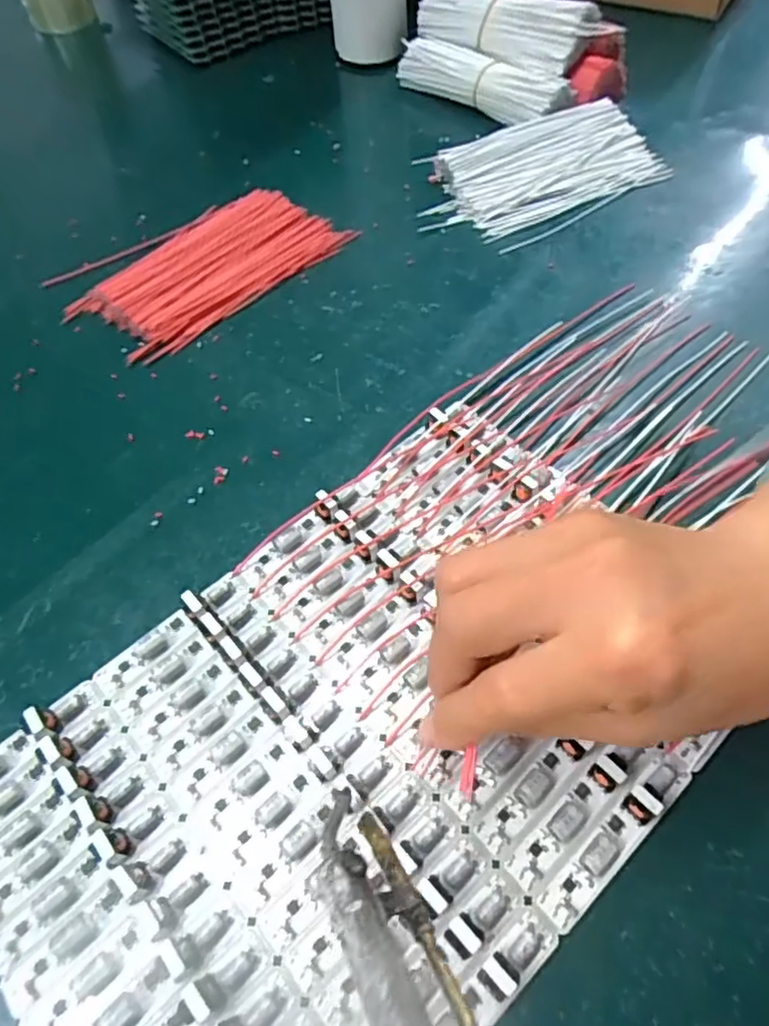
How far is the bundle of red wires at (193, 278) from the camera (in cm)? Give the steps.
Edges: (131, 364), (349, 230)
True size ≈ 16.7 cm
Size in pixels = sqrt((349 - 131)^2 + (364 - 230)^2) = 256 px
Focal length ≈ 640 px
Distance = focal length * true size / size in pixels = 640 * 16.7 / 256 = 41.8 cm
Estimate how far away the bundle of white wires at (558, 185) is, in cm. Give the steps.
Edges: (419, 229), (648, 145)
True size ≈ 17.0 cm
Size in pixels = sqrt((648 - 419)^2 + (229 - 145)^2) = 244 px
Distance = focal length * true size / size in pixels = 640 * 17.0 / 244 = 44.6 cm
